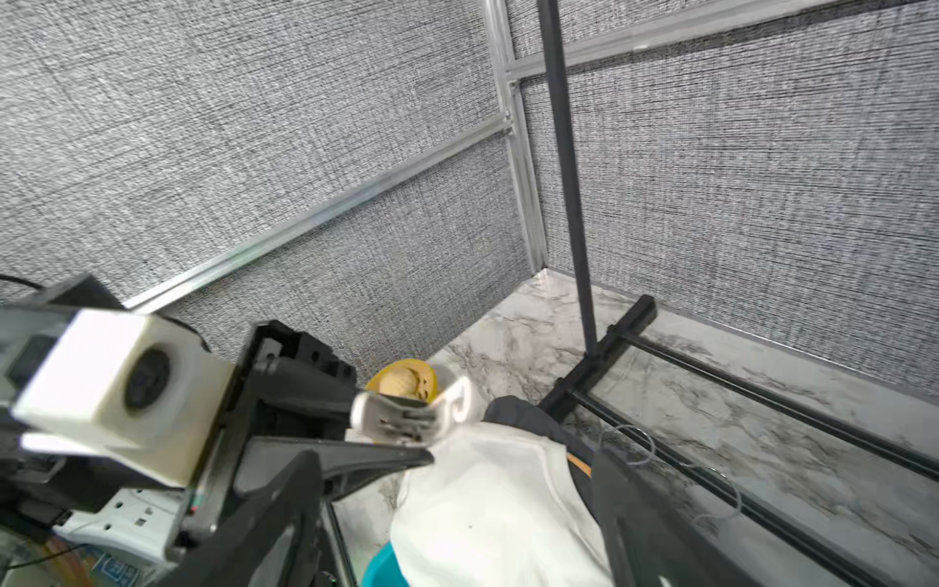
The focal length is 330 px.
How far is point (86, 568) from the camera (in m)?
0.496
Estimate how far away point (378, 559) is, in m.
0.385
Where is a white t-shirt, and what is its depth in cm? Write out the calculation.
Location: (493, 522)
Endpoints: (398, 504), (583, 504)
Size in the image = 583 - 398 = 185 px
Actual size: about 22.0 cm
Distance from the camera = focal length * actual size / size in the image = 330 * 22.0 / 185 = 39.2 cm
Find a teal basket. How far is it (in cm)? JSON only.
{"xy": [379, 569], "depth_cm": 37.8}
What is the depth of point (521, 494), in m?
0.368
